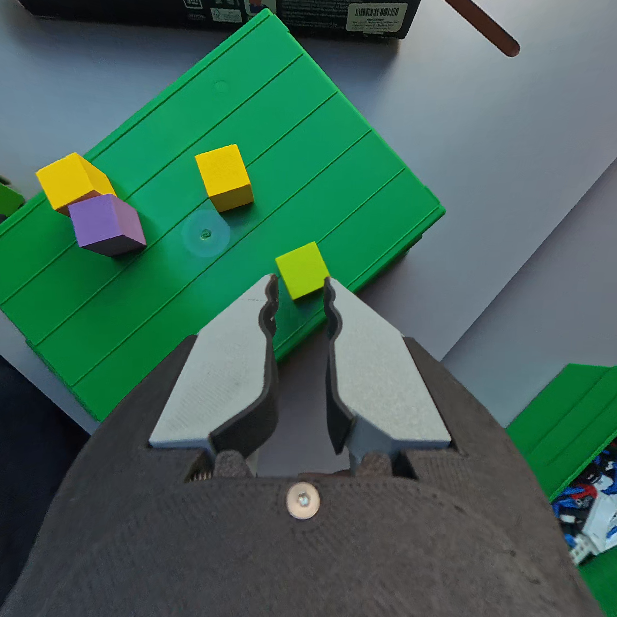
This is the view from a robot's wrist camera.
real distance the brown stick located at x=474, y=12 to the purple cube located at x=106, y=223 - 425 mm
farthest of the brown stick located at x=474, y=12 and the lime cube located at x=302, y=268 - The brown stick
straight-line distance the lime cube located at x=302, y=268 to point x=162, y=270 - 92 mm
the green ribbed lid located at x=293, y=136 observed depth - 187 mm
